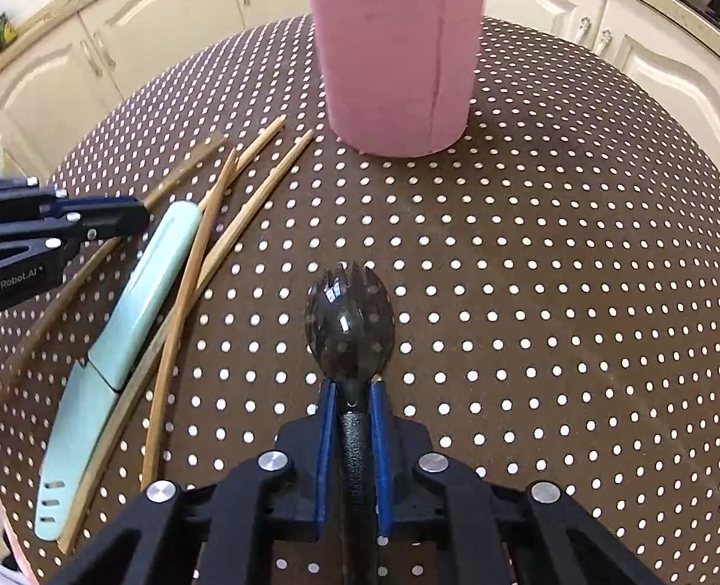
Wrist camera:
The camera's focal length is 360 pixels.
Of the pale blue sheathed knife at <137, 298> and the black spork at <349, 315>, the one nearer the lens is the black spork.
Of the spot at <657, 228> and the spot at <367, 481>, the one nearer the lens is the spot at <367, 481>.
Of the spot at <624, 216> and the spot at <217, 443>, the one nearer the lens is the spot at <217, 443>.
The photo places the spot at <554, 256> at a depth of 15.7 cm.
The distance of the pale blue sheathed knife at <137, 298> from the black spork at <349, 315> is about 10.4 cm.
